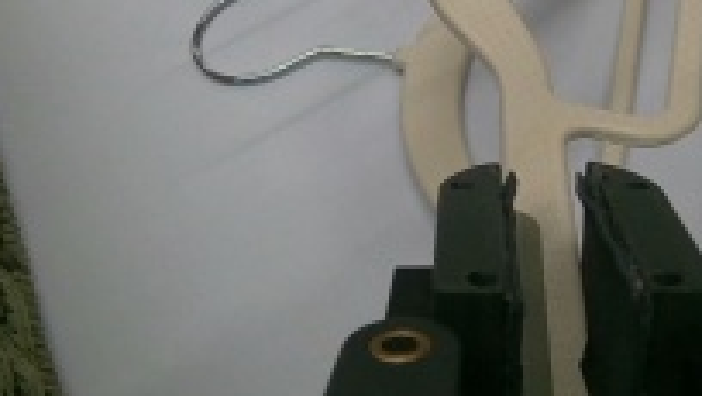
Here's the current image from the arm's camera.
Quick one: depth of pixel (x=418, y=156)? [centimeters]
It's roughly 21.7 centimeters from the lens.
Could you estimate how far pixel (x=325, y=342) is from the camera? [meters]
It's roughly 0.195 meters from the lens.
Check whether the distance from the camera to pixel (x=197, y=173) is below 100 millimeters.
No.
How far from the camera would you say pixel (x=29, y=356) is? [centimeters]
About 19.7 centimeters from the camera.
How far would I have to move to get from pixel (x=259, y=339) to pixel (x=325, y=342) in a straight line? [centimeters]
Close to 1.8 centimeters.
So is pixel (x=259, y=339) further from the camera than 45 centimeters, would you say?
No.
